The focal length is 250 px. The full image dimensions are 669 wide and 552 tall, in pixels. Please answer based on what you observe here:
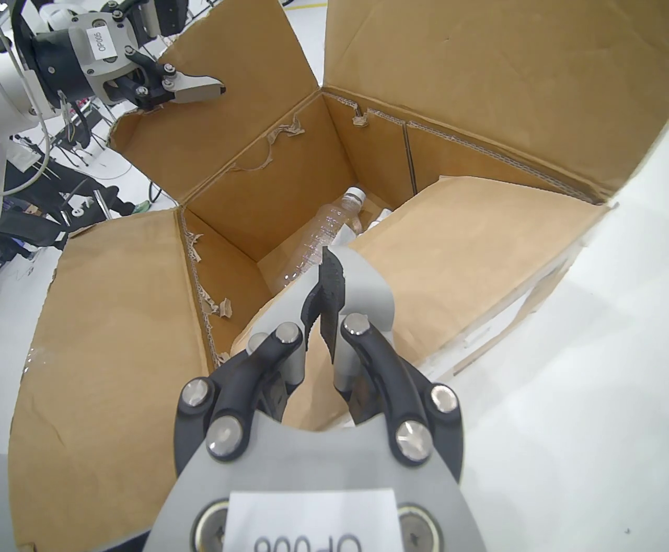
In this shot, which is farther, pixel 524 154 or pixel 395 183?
pixel 395 183

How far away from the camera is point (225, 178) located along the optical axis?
1.027 feet

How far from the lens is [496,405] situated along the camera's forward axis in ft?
0.702

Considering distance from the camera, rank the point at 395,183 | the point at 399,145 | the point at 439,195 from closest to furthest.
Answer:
the point at 439,195
the point at 399,145
the point at 395,183

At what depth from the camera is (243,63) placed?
0.823ft

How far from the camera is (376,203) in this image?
1.193 feet

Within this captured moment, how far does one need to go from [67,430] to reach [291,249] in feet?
0.961

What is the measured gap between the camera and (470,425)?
0.216m

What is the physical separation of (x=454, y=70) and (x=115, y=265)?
33.0 centimetres

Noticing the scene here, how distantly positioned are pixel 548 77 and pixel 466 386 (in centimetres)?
24.4

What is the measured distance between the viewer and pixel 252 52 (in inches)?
9.75

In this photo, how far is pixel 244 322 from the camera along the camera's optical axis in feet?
0.812

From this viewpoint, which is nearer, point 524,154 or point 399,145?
point 524,154

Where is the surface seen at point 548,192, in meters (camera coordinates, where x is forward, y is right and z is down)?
(0.138, 0.133, -0.044)

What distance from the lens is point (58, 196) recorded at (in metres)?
1.371

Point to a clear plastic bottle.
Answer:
[318,235]

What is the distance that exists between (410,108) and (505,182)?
0.095 m

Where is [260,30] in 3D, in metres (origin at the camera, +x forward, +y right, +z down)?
(0.239, -0.062, -0.239)
